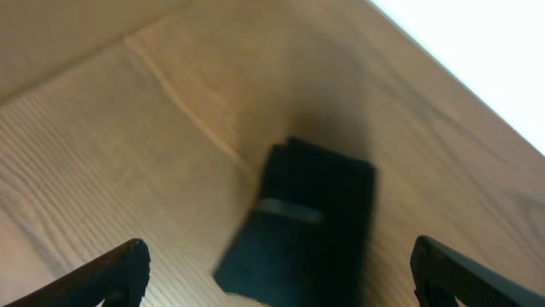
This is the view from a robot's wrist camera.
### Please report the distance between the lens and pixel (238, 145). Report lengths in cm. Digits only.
32.9

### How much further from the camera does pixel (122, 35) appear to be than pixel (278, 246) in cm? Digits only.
9.0

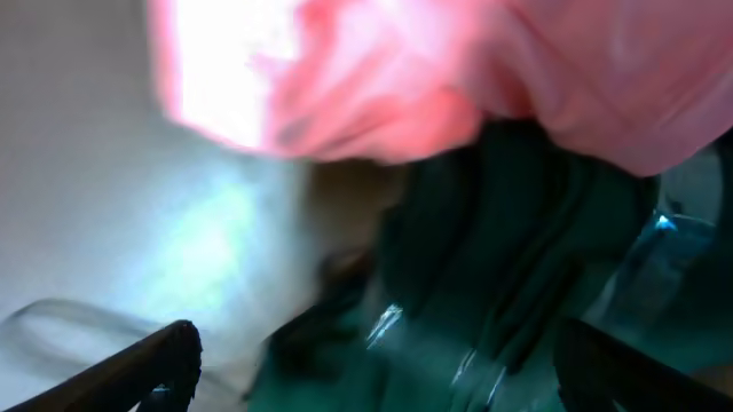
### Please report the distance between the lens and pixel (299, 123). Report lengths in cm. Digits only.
10.3

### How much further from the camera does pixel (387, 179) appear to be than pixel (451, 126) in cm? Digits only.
4.3

